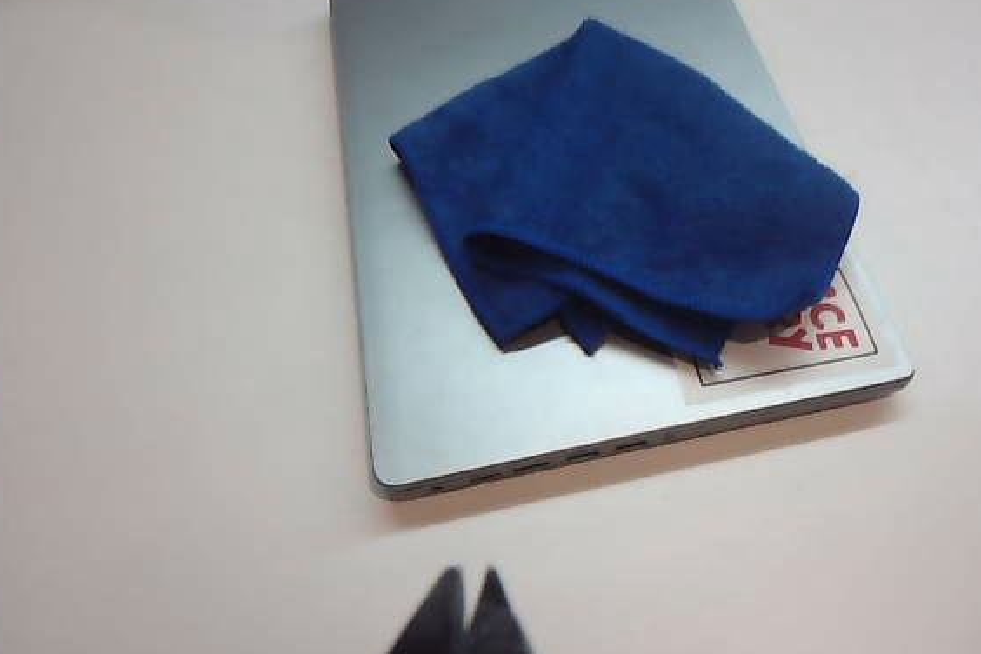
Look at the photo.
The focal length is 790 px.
[request] In a swap of the white-and-red sticker at [825, 331] and the blue rag at [630, 193], is the blue rag at [630, 193]'s trip across the image toward the left or right?
[reply] Right
[request] Which way should the white-and-red sticker at [825, 331] slide to get closer to the centre of the photo, left or right?
[reply] Left
[request] A speaker who always confuses left and right asks for 'the right one' of the blue rag at [630, 193] and the laptop at [427, 334] in this picture. Which do they actually want, the blue rag at [630, 193] or the laptop at [427, 334]?
[reply] The laptop
